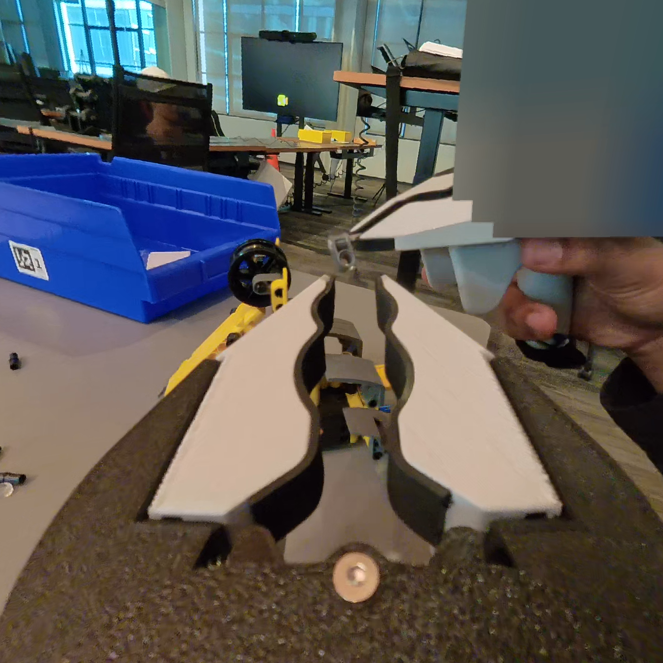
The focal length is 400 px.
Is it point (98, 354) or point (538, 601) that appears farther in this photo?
point (98, 354)

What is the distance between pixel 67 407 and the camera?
267 mm

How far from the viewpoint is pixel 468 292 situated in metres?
0.183

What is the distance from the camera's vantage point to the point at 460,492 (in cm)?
6.6

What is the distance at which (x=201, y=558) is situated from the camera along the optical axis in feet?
0.198

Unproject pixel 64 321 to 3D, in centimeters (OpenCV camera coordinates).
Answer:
(-22.5, -1.0, 36.2)

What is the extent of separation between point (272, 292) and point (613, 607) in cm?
16.6

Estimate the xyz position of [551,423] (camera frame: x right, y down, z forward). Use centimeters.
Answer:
(4.4, 1.8, 7.7)

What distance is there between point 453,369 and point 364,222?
4.07 inches

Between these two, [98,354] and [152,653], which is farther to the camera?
[98,354]

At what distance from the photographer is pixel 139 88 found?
173.3 cm

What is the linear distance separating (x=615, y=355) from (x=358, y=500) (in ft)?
7.171

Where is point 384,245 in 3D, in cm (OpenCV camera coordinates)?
(2.4, -3.7, 16.8)

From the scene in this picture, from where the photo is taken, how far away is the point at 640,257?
15.5 centimetres

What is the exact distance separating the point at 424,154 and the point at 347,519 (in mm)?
1508

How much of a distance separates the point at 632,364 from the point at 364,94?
1.694 metres

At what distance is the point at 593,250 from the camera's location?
0.511ft

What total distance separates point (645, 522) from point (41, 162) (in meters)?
0.638

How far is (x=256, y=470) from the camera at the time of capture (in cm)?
7.2

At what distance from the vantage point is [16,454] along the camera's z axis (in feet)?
0.757
